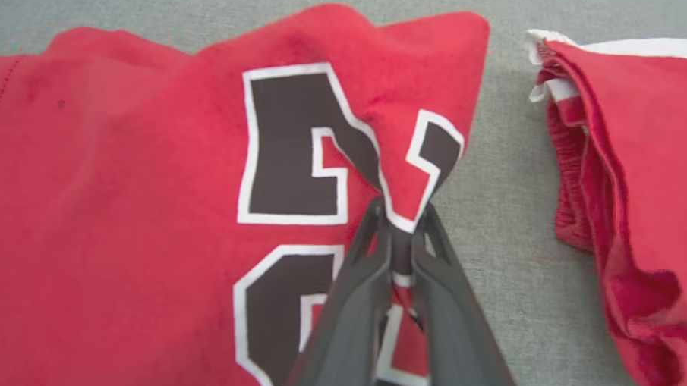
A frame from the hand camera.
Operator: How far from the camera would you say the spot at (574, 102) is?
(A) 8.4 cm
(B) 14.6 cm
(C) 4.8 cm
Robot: B
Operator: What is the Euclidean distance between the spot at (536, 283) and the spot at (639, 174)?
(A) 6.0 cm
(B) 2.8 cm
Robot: A
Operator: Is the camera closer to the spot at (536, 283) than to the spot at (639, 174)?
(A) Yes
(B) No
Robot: B
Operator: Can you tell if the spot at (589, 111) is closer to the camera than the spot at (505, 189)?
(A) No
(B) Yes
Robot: B
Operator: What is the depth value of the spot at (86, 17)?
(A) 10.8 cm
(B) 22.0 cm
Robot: B
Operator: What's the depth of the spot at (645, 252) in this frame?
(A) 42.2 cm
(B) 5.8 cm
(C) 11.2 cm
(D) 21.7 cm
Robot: C
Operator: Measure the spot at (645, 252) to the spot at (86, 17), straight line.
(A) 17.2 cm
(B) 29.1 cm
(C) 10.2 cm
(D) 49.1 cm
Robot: B
